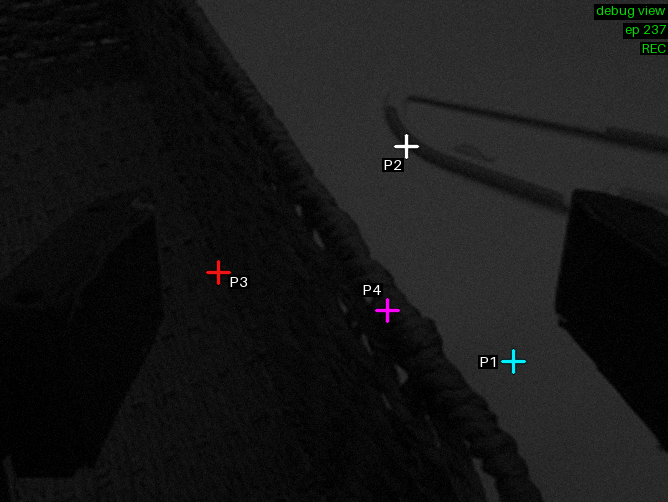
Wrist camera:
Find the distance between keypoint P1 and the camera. I'd say 247 mm.
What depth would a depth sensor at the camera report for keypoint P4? It's about 119 mm away.
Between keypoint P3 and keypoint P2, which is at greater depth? I think keypoint P2.
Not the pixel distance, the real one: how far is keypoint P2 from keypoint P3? Just about 139 mm.
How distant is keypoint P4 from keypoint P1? ~147 mm
